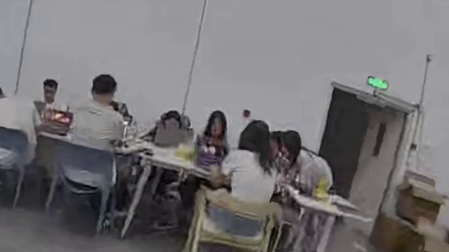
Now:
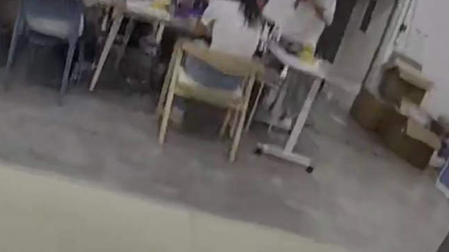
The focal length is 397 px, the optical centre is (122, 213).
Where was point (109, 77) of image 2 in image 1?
[139, 223]
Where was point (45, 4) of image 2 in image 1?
[79, 155]
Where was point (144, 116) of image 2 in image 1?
out of view
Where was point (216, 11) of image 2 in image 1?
[235, 161]
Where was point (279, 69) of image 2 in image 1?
[297, 209]
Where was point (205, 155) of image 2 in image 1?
out of view
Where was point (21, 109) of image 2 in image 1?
out of view
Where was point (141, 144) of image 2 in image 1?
out of view
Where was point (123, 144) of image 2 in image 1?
out of view
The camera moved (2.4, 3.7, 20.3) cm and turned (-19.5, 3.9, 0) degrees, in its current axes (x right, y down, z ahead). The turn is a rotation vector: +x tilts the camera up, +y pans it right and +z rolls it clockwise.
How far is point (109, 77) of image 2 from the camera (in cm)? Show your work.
Match in image 1: (139, 223)
Lens distortion: too large to triangulate
Depth by eye ≈ 364.0 cm
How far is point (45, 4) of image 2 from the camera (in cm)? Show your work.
Match in image 1: (79, 155)
Lens distortion: too large to triangulate
Depth by eye ≈ 242.7 cm
